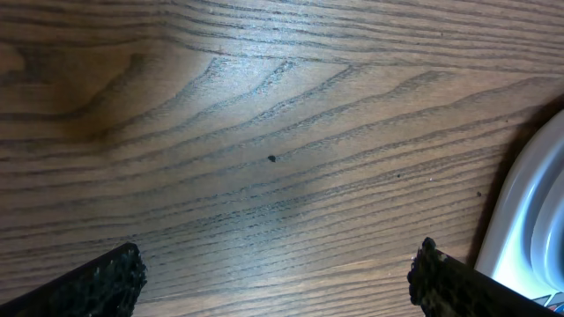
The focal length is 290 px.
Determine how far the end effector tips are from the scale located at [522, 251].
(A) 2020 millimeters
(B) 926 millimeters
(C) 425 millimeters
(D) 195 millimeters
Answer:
(D)
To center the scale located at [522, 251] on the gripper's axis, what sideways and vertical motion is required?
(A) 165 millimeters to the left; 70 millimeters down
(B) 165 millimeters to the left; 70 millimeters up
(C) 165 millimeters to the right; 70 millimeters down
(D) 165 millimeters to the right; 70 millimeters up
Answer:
(C)
